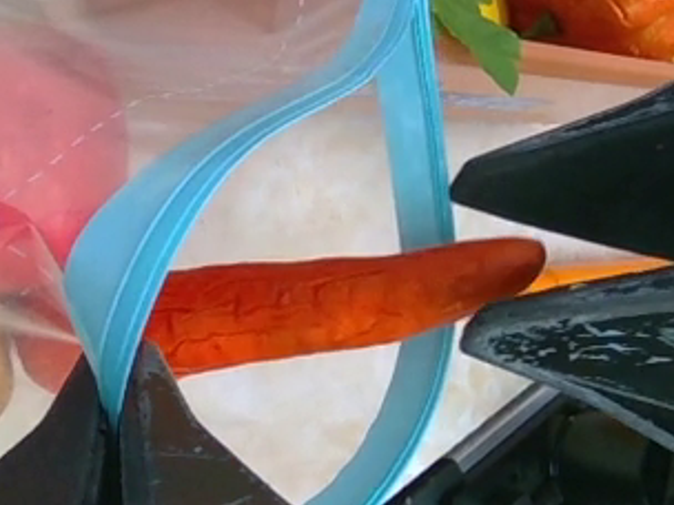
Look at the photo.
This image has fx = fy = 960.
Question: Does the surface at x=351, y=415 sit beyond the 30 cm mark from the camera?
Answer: Yep.

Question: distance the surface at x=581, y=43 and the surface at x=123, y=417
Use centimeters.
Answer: 32.8 cm or so.

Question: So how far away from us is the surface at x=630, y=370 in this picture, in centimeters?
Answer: The surface at x=630, y=370 sits about 21.0 cm away.

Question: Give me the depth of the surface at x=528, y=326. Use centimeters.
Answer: Approximately 20.2 cm.

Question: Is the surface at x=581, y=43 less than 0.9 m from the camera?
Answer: Yep.

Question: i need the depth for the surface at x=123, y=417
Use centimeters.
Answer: The depth is 11.0 cm.

